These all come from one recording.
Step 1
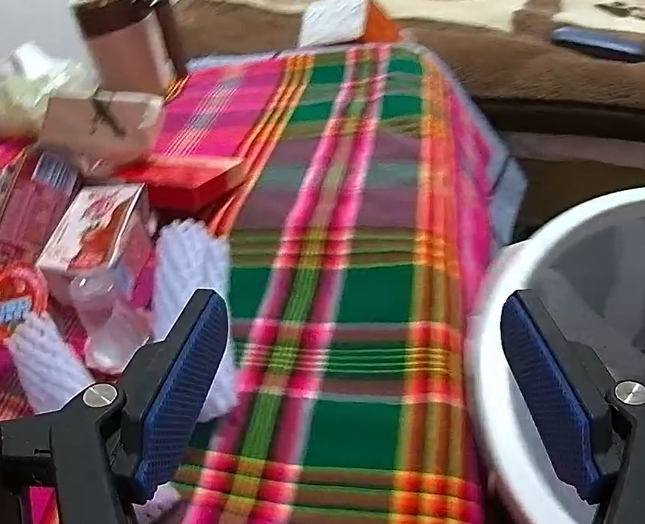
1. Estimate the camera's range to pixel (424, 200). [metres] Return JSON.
{"result_m": 0.272}
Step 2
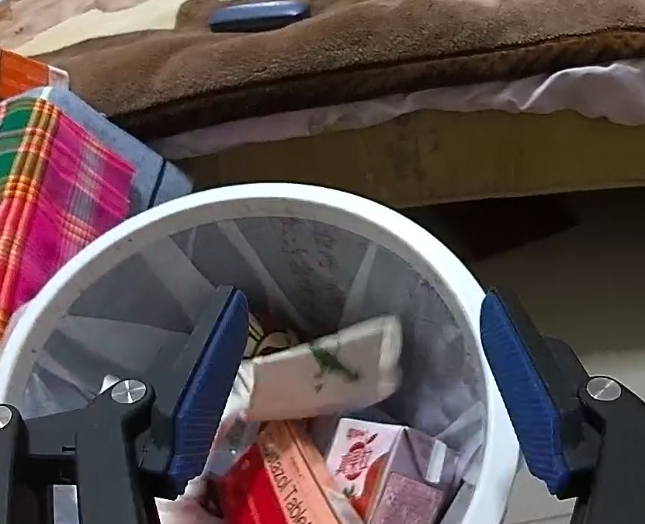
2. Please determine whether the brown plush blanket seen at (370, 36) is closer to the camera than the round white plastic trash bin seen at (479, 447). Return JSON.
{"result": false}
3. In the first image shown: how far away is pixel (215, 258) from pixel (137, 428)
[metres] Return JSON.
{"result_m": 0.172}
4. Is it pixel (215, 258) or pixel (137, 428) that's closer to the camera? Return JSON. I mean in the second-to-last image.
{"result": "pixel (137, 428)"}
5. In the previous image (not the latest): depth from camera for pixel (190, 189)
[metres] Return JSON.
{"result_m": 0.270}
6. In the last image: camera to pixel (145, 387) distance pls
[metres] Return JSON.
{"result_m": 0.083}
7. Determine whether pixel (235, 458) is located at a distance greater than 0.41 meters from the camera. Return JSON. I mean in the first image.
{"result": false}
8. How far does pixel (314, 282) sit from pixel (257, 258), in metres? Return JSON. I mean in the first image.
{"result_m": 0.039}
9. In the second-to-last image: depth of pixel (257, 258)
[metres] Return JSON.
{"result_m": 0.262}
